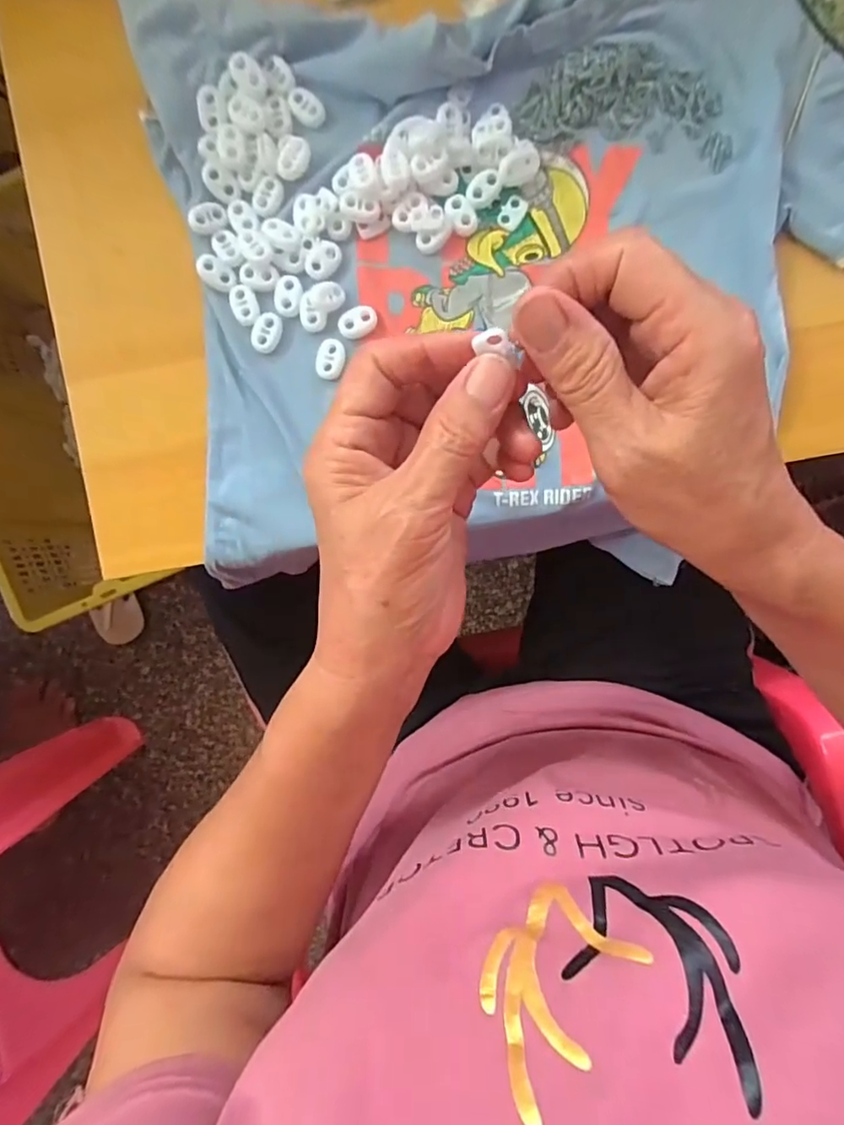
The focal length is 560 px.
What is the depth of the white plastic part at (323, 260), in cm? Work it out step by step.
Endpoints: (322, 239), (322, 281)
True span ~ 2.4 cm
Span in pixels = 281 - 239 = 42 px
Distance from the camera = focal length * true span / span in pixels = 560 * 2.4 / 42 = 32.0 cm
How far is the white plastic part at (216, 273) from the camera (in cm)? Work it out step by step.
Endpoints: (197, 259), (232, 288)
True span ~ 2.5 cm
Span in pixels = sqrt((232 - 197)**2 + (288 - 259)**2) = 45 px
Distance from the camera = focal length * true span / span in pixels = 560 * 2.5 / 45 = 31.1 cm
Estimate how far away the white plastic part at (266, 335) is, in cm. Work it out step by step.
Endpoints: (266, 312), (266, 354)
True span ~ 2.4 cm
Span in pixels = 354 - 312 = 42 px
Distance from the camera = focal length * true span / span in pixels = 560 * 2.4 / 42 = 32.0 cm
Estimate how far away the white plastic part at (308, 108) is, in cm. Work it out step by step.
Endpoints: (290, 91), (322, 125)
True span ~ 2.6 cm
Span in pixels = sqrt((322 - 290)**2 + (125 - 91)**2) = 47 px
Distance from the camera = focal length * true span / span in pixels = 560 * 2.6 / 47 = 31.0 cm
